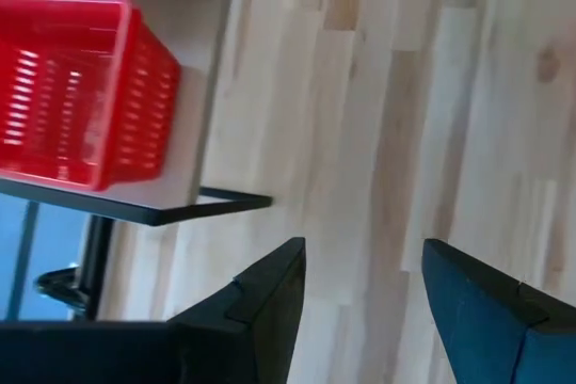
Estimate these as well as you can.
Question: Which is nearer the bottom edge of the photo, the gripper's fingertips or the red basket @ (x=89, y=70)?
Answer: the gripper's fingertips

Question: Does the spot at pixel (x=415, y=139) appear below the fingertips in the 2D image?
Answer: no

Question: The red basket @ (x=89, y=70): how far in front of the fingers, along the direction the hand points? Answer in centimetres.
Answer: 20 cm

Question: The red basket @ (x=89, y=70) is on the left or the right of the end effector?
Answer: left

